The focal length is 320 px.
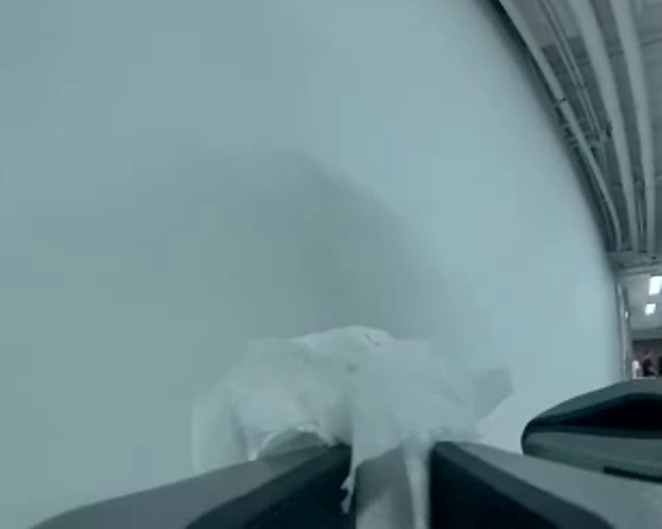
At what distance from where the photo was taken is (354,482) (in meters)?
0.094

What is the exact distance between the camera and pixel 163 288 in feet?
0.683

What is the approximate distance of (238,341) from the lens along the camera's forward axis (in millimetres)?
238

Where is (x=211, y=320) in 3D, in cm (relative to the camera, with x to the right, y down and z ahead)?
(-8.6, 3.9, 22.6)

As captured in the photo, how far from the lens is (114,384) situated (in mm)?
178

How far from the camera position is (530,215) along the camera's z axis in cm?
75.8

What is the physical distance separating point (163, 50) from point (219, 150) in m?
0.094

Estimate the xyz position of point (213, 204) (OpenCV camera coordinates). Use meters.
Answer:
(-0.088, -0.045, 0.238)

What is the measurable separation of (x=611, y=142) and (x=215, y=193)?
225.3 centimetres

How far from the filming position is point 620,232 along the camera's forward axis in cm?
228.7

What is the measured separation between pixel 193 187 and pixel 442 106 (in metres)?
0.467

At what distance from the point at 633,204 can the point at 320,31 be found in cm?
278.8

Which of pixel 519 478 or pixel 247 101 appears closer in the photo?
pixel 519 478

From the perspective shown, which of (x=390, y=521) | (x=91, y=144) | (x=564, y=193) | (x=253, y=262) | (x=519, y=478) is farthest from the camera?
(x=564, y=193)

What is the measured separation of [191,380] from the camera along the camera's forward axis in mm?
211

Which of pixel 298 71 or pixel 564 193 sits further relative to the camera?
pixel 564 193

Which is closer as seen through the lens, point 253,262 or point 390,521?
point 390,521

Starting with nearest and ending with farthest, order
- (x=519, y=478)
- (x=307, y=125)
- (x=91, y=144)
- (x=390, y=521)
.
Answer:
1. (x=519, y=478)
2. (x=390, y=521)
3. (x=91, y=144)
4. (x=307, y=125)

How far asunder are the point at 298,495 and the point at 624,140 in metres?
2.260

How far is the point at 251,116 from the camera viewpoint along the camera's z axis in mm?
267

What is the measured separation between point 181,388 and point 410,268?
11.10 inches

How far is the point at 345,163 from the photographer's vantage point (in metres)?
0.336

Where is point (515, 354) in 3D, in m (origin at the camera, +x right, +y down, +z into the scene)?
(0.371, 0.184, 0.577)
